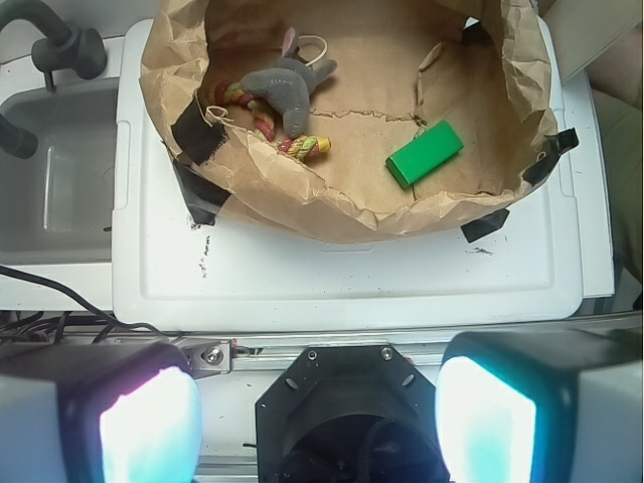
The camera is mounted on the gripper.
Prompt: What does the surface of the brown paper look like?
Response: The brown paper is creased and wrinkled.

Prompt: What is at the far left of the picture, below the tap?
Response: It is a grey sink basin.

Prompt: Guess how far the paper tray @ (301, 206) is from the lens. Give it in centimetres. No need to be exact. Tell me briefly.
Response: Roughly 17 centimetres from the viewpoint.

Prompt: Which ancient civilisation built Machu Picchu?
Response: The Inca

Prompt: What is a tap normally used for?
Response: Turning water on and off

